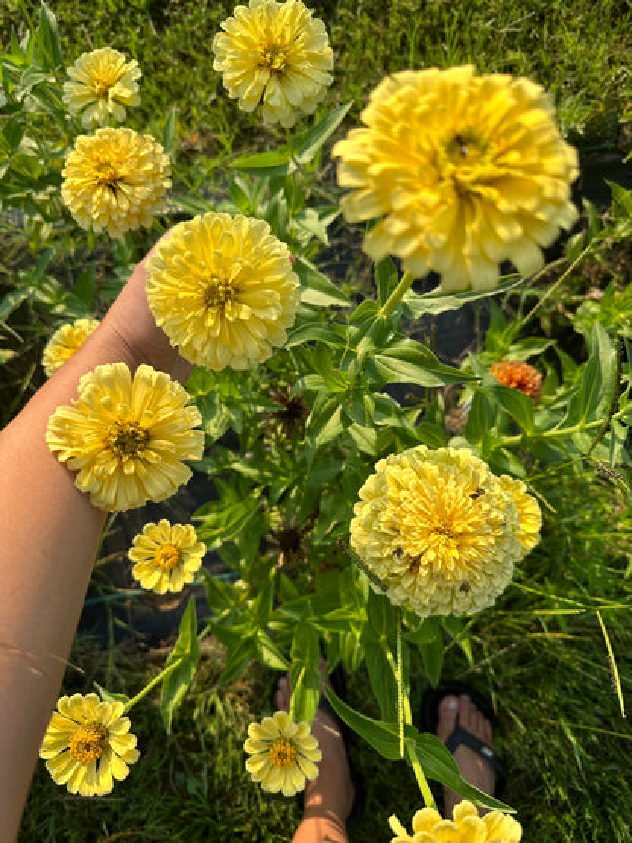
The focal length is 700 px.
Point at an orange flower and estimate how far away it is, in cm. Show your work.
Pixel: (518, 377)
Edges: (492, 363), (541, 389)
Apparent size = sqrt((541 - 492)^2 + (389 - 363)^2) = 55 px
Real size: about 4.1 cm
Depth = focal length * real size / apparent size = 700 * 4.1 / 55 = 52.2 cm
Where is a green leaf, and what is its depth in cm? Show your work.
Pixel: (184, 666)
Edges: (167, 732), (195, 599)
Apparent size = sqrt((195 - 167)^2 + (732 - 599)^2) = 136 px
Real size: about 8.3 cm
Depth = focal length * real size / apparent size = 700 * 8.3 / 136 = 42.7 cm
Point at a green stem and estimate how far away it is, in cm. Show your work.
Pixel: (151, 685)
Edges: (123, 711), (181, 658)
Apparent size = sqrt((181 - 123)^2 + (711 - 658)^2) = 79 px
Real size: about 4.2 cm
Depth = focal length * real size / apparent size = 700 * 4.2 / 79 = 37.2 cm
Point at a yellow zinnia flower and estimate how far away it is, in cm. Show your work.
Pixel: (458, 175)
Edges: (339, 142), (573, 205)
Apparent size = sqrt((573 - 339)^2 + (205 - 142)^2) = 242 px
Real size: about 8.6 cm
Depth = focal length * real size / apparent size = 700 * 8.6 / 242 = 24.9 cm
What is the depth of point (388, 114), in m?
0.251
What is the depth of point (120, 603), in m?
0.644
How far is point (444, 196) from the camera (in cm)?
24.7
